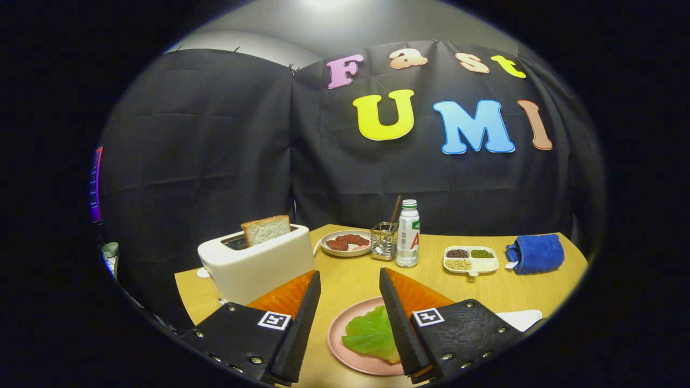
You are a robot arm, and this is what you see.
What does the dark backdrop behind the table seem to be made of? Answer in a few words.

Black fabric

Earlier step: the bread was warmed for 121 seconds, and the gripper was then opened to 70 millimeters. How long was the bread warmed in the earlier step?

121 seconds

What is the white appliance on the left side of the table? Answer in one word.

Toaster

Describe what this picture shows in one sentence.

A two-fingered gripper reaches over a table set with breakfast items and dishes of food, in front of a dark backdrop with colorful letters spelling "Fast UMI".

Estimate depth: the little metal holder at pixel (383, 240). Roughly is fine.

~473 mm

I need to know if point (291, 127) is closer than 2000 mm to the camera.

yep

